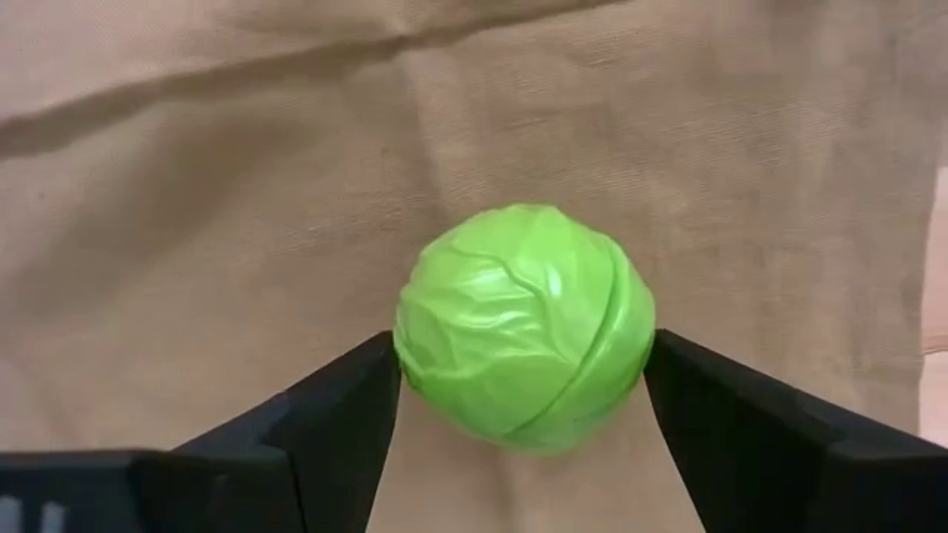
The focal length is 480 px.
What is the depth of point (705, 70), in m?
0.108
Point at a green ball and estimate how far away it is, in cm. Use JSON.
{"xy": [525, 320], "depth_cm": 8.5}
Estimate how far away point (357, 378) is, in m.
0.080
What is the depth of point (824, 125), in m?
0.114
